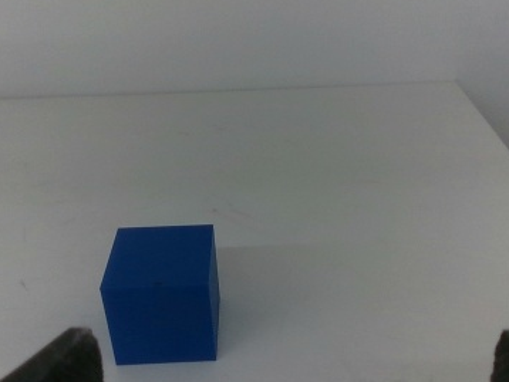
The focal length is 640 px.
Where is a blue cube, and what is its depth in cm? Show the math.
Position in the image: (161, 293)
Edges: (156, 226), (162, 362)
Span in pixels = √((162 − 156)² + (362 − 226)²) = 136 px
True span ≈ 6.9 cm
Distance from the camera = focal length × true span ÷ span in pixels = 640 × 6.9 ÷ 136 = 32.5 cm
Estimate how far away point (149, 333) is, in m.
0.310
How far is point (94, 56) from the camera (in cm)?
61.2
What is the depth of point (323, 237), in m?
0.412
